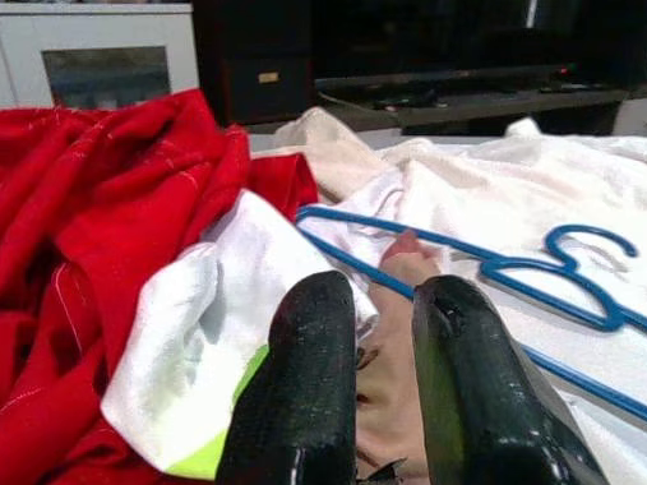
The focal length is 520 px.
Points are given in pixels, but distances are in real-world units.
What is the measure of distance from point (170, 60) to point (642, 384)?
119.4 centimetres

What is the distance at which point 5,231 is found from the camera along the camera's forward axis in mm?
233

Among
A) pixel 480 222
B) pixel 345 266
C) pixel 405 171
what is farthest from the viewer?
pixel 405 171

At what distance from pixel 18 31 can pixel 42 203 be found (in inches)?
40.05

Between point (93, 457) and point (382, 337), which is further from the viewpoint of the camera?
point (382, 337)

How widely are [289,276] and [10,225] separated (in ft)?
0.407

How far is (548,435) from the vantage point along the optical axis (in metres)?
0.059

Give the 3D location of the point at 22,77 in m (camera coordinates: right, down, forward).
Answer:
(-0.608, -0.334, 1.082)

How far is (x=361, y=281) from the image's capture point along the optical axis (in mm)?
285

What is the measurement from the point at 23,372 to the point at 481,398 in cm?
18.9

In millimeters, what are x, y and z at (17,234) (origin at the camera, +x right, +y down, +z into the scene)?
(-133, -3, 230)

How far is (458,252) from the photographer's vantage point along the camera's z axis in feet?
1.039

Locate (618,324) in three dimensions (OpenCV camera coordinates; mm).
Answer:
(149, 42, 256)

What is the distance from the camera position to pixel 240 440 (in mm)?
63

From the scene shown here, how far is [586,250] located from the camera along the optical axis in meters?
0.344

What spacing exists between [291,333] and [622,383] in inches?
8.24

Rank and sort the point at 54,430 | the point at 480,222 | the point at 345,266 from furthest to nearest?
the point at 480,222 → the point at 345,266 → the point at 54,430

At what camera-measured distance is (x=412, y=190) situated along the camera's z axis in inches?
16.69

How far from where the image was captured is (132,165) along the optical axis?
10.49 inches

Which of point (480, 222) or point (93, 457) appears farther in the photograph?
point (480, 222)

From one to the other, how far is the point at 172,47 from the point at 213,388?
114.3 cm

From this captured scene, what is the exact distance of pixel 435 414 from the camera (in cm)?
7.5

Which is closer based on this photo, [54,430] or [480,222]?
[54,430]
